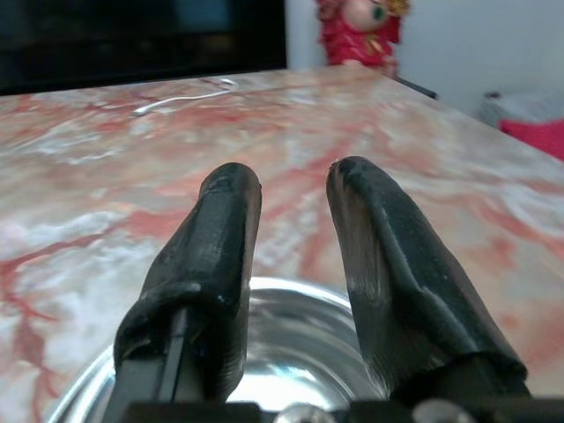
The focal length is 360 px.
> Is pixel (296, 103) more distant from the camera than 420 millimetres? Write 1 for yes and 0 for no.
1
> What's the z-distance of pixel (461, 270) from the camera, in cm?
6.8 centimetres
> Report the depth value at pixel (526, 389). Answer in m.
0.064 metres
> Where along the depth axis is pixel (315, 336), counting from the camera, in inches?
7.3 inches
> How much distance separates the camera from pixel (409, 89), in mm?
679 millimetres
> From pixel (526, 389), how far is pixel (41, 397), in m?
0.229 metres
